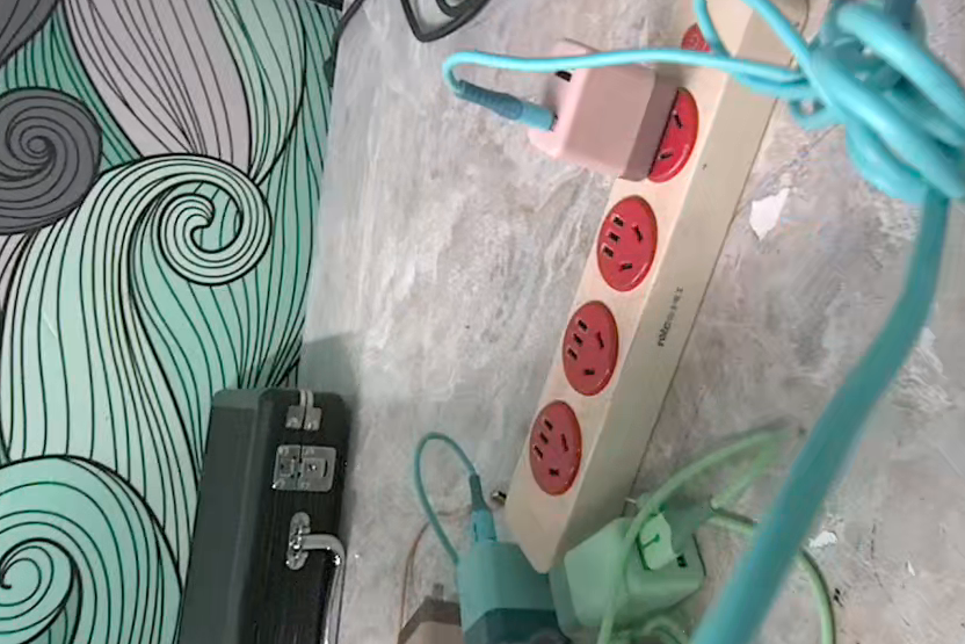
How much is the width of the pink adapter at (609, 102) in centimetres? Roughly is fine. 5 cm or so.
How far away from the viewer does the power strip at (664, 228) sit in centimetres? Roughly is fine. The camera is 31 cm from the power strip at (664, 228).
